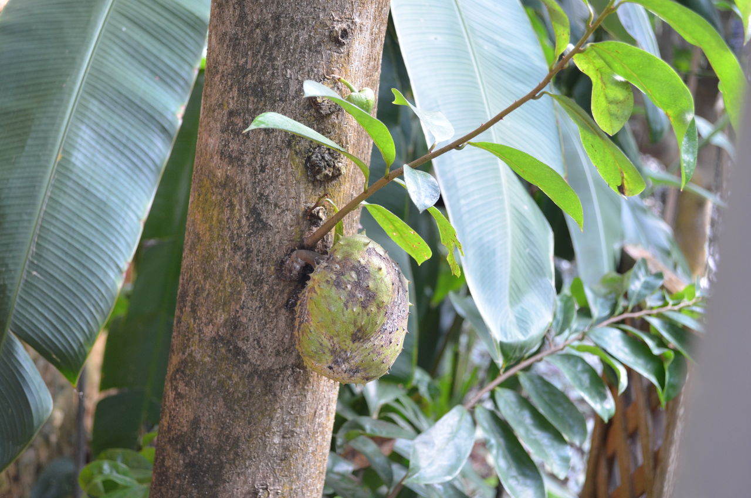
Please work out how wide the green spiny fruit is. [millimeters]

103 mm

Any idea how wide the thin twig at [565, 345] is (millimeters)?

7 mm

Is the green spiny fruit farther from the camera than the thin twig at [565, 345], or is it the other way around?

the thin twig

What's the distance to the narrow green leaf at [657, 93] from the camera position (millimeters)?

763 mm

